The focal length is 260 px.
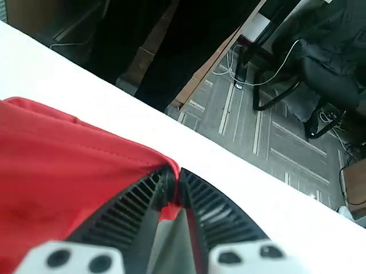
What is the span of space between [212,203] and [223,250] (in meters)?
0.028

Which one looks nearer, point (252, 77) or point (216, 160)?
point (216, 160)

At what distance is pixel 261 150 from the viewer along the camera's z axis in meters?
1.390

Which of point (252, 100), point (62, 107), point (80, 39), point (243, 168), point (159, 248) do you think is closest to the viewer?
point (159, 248)

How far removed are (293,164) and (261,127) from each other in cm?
27.1

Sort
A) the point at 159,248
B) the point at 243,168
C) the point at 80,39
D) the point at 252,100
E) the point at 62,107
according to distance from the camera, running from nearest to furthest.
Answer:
the point at 159,248 → the point at 62,107 → the point at 243,168 → the point at 80,39 → the point at 252,100

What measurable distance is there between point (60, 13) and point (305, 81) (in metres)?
1.309

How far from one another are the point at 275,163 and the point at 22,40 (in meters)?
1.289

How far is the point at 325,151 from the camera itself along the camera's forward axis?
5.418 feet

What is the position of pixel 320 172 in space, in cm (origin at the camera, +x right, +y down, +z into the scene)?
(77.2, 20.8, 151.8)

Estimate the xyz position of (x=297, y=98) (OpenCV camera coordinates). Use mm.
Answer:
(760, -269, 1816)

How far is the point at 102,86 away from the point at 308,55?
1.428 meters

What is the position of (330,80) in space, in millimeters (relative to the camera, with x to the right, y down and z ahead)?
(773, -308, 1410)

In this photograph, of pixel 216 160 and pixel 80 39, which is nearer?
pixel 216 160

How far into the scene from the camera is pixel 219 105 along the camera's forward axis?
4.705 ft

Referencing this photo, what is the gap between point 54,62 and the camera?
0.319 meters

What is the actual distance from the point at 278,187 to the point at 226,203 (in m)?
0.305

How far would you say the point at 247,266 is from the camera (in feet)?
0.228

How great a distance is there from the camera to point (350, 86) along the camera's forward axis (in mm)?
1483

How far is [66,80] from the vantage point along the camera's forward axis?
0.315 m

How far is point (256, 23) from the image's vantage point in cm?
175.1

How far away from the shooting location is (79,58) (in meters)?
1.181

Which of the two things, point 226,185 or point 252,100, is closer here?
point 226,185
